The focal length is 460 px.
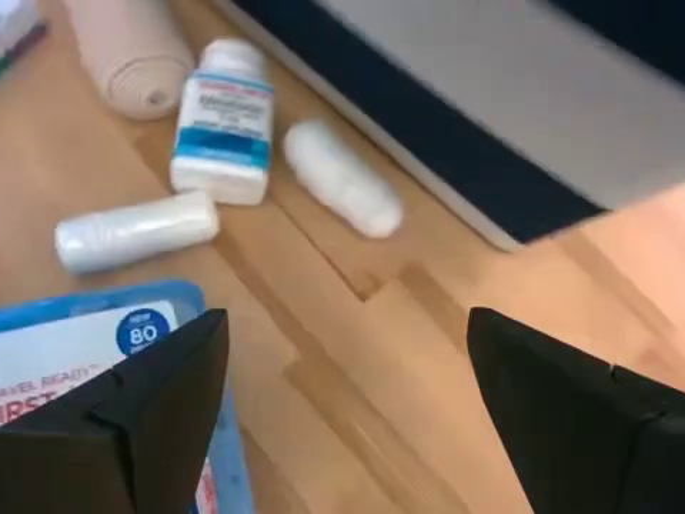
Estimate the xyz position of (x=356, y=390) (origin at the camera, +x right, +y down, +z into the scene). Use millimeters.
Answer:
(7, 69, 242)

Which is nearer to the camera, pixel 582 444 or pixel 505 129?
pixel 582 444

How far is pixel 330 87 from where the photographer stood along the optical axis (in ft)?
0.92

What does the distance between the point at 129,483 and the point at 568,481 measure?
0.217ft

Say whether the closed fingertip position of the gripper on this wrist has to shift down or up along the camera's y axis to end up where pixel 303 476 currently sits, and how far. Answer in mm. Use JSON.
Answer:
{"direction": "down", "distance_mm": 87}

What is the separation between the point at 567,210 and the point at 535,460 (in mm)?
167

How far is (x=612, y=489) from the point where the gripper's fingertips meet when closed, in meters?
0.06

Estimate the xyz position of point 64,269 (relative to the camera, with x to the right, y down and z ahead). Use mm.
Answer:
(-144, 6, 233)

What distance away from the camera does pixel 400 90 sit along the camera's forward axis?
0.23 metres

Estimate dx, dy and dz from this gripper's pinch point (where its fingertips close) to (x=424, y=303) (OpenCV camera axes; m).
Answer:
(0.042, 0.007, 0.157)

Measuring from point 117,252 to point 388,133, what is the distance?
0.16 meters

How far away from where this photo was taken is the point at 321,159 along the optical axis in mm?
257

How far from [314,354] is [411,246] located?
0.286ft

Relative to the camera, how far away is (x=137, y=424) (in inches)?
2.33

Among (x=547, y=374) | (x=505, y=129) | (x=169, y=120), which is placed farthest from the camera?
(x=169, y=120)

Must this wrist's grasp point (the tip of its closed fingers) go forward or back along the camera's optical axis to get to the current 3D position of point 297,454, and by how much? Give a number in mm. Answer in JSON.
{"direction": "forward", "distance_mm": 115}

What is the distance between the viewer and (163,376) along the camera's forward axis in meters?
0.07

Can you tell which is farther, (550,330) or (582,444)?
(550,330)

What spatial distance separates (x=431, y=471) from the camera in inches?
9.25

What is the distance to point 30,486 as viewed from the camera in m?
0.04

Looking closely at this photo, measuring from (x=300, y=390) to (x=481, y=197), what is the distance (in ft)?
0.47

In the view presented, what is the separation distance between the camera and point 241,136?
0.24 metres

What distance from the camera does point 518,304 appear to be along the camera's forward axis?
10.97 inches

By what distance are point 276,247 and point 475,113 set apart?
0.12 meters

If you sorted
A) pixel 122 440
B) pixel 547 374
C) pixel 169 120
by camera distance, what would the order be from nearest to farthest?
1. pixel 122 440
2. pixel 547 374
3. pixel 169 120

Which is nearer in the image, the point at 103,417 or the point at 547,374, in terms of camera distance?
the point at 103,417

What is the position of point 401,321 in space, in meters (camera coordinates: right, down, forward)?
(0.033, 0.036, 0.260)
